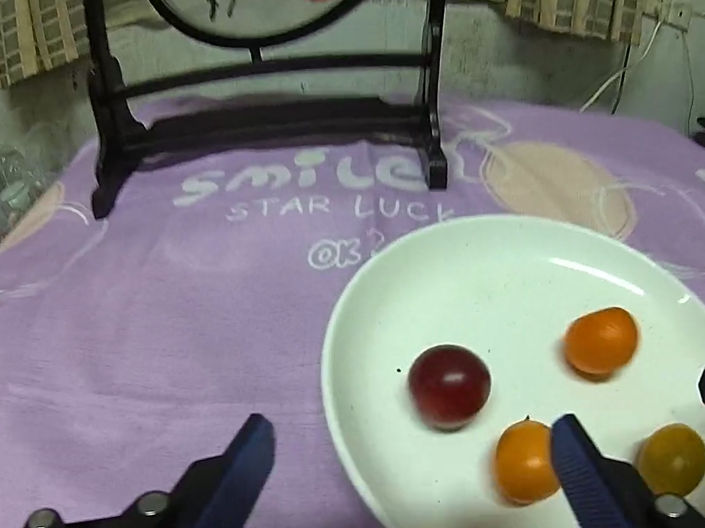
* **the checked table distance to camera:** Checked table not visible.
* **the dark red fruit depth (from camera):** 18.6 cm.
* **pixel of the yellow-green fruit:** (x=672, y=458)
